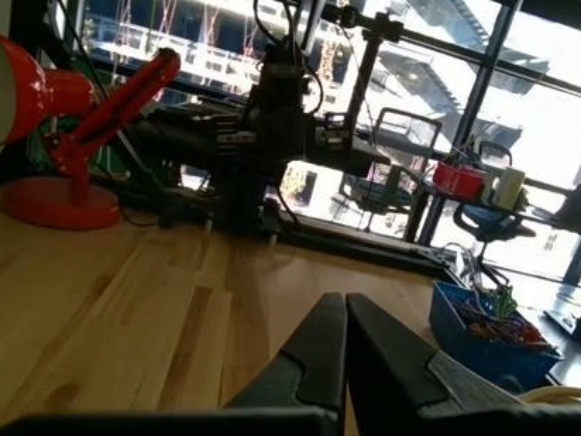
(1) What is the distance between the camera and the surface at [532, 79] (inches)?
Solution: 137.3in
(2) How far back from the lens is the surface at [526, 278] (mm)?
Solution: 3636mm
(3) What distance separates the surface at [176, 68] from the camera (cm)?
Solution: 71.7cm
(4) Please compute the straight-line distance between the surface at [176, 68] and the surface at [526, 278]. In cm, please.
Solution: 367.0cm
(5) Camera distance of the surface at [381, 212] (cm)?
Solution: 321.6cm
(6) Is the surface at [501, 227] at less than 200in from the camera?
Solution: yep
